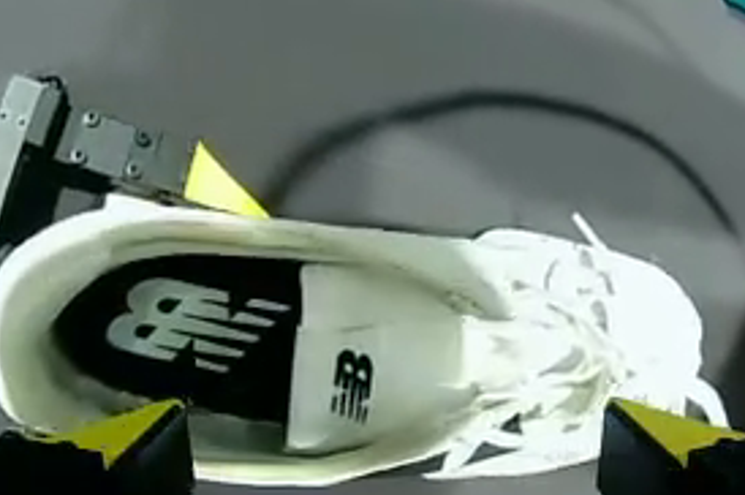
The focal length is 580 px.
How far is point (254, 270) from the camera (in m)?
0.19
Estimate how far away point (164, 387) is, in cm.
18.1
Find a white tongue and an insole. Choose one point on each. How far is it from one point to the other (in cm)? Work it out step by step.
White tongue: at (379, 354), depth ≈ 15.2 cm
Insole: at (199, 327), depth ≈ 18.4 cm
Gap in the image plane ≈ 6.1 cm
Depth gap = 18.4 − 15.2 = 3.2 cm
Total distance = √(gap in the image plane² + depth gap²) = √(6.1² + 3.2²) = 6.9 cm
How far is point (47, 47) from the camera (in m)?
0.21
